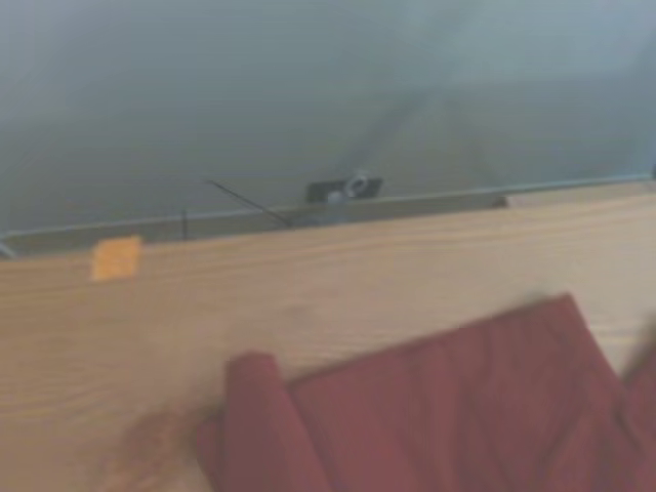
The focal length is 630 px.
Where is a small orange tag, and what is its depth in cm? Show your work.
Pixel: (115, 257)
Edge pixels: (91, 258), (140, 258)
Size in pixels = 140 − 91 = 49 px
True size ≈ 2.4 cm
Distance = focal length × true size / size in pixels = 630 × 2.4 / 49 = 30.9 cm
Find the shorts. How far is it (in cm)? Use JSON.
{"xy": [431, 409], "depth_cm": 30.1}
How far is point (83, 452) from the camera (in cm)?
29.0
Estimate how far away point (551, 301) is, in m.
0.321
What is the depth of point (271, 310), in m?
0.314
